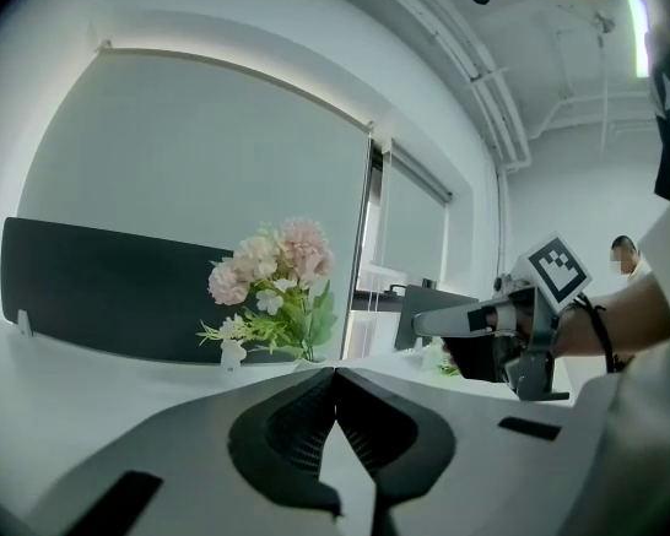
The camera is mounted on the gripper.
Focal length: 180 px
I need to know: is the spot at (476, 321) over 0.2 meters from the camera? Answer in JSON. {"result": false}
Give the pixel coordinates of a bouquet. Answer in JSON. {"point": [274, 291]}
